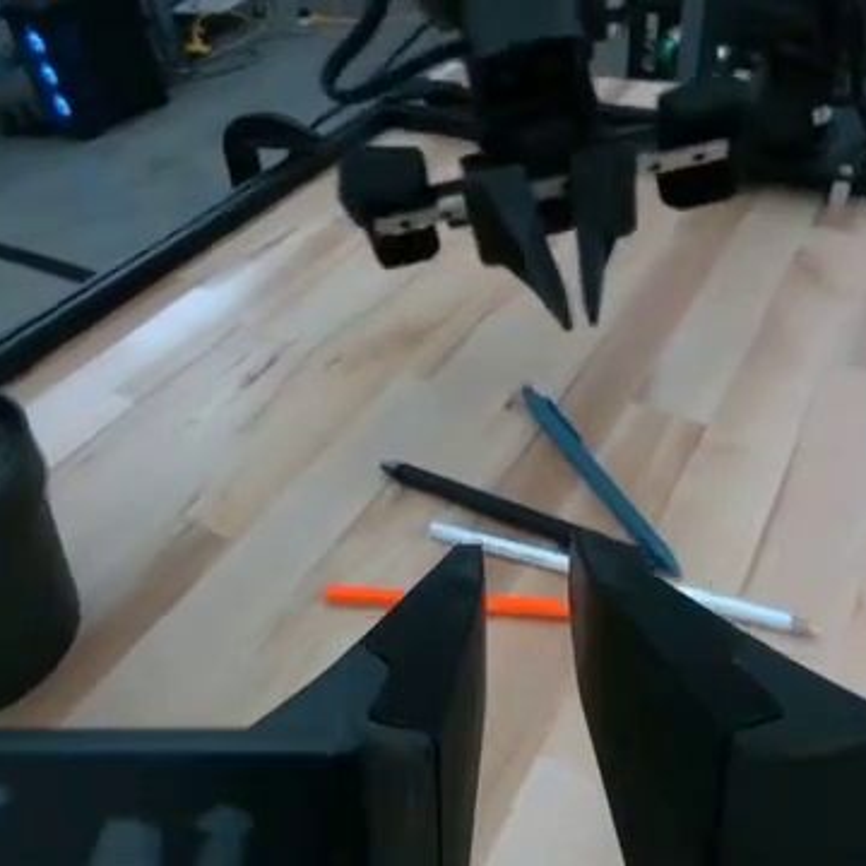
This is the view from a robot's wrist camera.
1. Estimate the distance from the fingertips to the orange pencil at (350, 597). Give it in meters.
0.247
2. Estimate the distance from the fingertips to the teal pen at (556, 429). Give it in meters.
0.307
